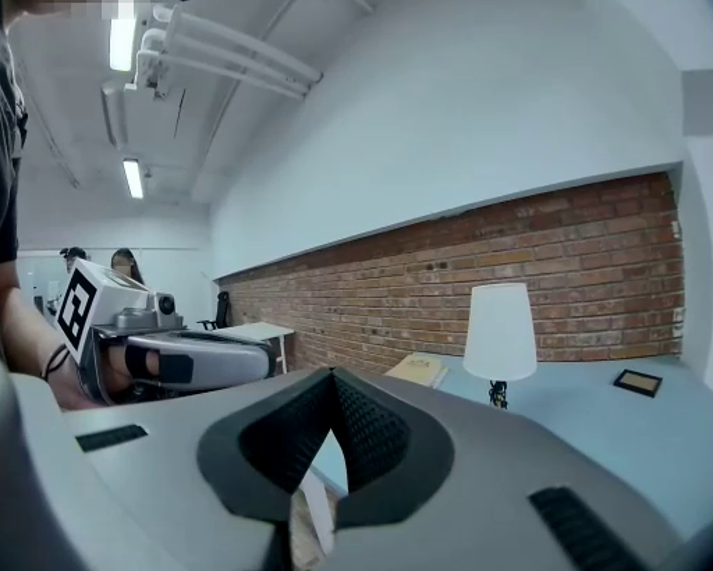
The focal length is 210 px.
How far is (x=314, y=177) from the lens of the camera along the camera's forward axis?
4.513 ft

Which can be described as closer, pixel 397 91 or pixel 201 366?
pixel 201 366

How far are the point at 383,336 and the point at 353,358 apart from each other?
340 mm

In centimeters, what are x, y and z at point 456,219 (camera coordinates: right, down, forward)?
(47.4, -30.5, 92.1)

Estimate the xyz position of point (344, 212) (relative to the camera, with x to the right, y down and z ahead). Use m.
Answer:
(-0.068, -0.438, 1.208)

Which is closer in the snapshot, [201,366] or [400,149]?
[201,366]

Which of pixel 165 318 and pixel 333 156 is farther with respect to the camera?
pixel 333 156

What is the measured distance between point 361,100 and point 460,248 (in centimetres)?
106.4

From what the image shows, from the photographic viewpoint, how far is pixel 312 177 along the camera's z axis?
1.38 meters

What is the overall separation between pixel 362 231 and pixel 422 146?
52.7 cm

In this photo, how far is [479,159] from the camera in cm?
69.3

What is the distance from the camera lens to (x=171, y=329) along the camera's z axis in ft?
0.50

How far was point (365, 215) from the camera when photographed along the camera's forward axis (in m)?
1.11

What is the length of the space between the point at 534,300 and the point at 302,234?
1.44 meters

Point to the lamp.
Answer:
(503, 330)

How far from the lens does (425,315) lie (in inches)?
42.14

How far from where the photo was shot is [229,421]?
54mm

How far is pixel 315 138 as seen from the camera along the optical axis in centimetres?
133.0
